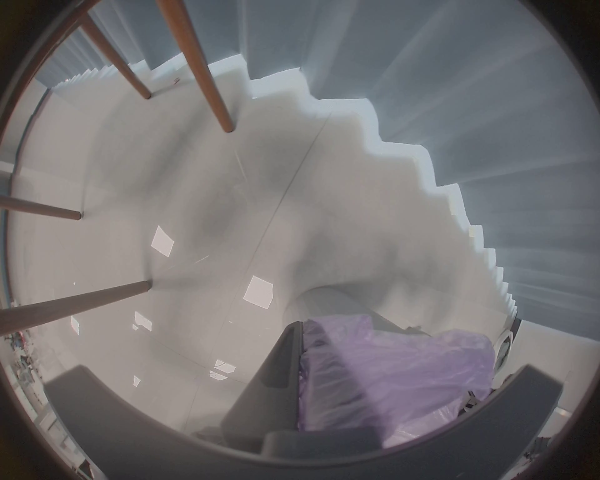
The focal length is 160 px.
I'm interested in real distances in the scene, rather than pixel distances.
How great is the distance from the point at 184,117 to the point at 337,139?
1.271ft

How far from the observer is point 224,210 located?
318 mm

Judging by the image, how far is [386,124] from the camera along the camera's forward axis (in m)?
0.297

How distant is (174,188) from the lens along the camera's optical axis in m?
0.299

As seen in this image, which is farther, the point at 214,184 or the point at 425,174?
the point at 425,174

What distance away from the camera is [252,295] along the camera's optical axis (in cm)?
33.4

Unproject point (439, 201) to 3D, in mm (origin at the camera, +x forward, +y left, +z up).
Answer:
(401, -434, 118)

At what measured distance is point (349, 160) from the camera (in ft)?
1.155

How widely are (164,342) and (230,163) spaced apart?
1.577 feet

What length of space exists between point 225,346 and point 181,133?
0.526m

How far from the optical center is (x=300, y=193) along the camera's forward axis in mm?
339

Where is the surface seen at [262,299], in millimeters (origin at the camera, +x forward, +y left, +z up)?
(337, 82, -131)

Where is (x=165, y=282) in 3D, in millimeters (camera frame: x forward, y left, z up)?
(305, 312, -101)

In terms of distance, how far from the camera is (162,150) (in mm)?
288

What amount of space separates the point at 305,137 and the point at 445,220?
49.0 cm

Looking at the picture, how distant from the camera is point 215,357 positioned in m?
0.325

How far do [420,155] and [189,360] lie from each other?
87.1 cm

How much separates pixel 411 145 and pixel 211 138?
21.12 inches

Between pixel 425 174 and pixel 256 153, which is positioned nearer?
pixel 256 153

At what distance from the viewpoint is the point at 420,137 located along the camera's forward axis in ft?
0.988
